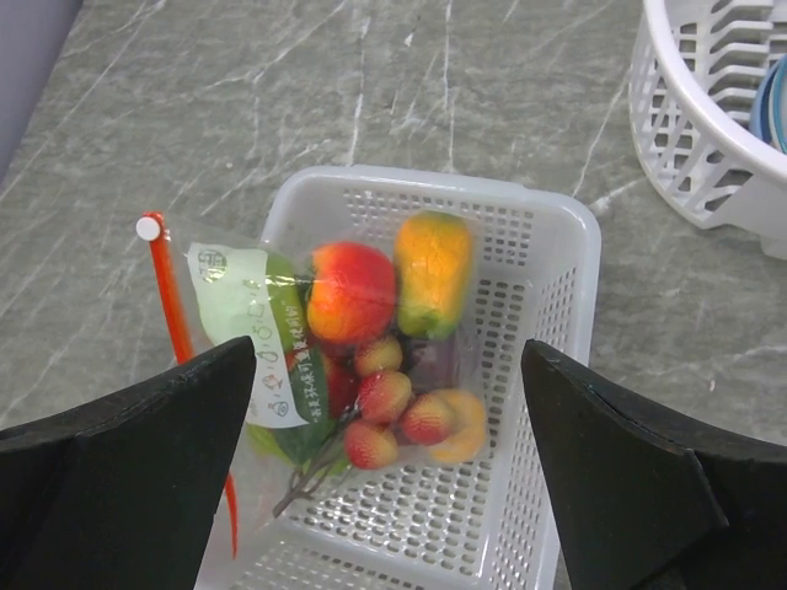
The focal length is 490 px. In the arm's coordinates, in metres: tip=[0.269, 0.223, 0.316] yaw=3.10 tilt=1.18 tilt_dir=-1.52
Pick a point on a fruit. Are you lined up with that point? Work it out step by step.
Fruit: pixel (351, 307)
Where the gripper would land if lowered vertically: (465, 403)
Error right in the image ≈ -0.065 m
Error up in the image ≈ 0.057 m
Image right, in the arm's axes = (cos(yaw), sin(yaw)) = (cos(3.10), sin(3.10)) = (-0.999, 0.042)
Image up, in the arm's axes = (-sin(yaw), cos(yaw)) = (-0.042, -0.999)
Move = error right * image right + error up * image up = -0.065 * (-0.999, 0.042) + 0.057 * (-0.042, -0.999) = (0.063, -0.060) m
Goal = tip + move = (0.269, 0.223) + (0.063, -0.060) = (0.332, 0.163) m
Length of the move = sqrt(0.063^2 + (-0.060)^2) = 0.087 m
Lined up (within 0.02 m)? 0.087 >= 0.02, so no
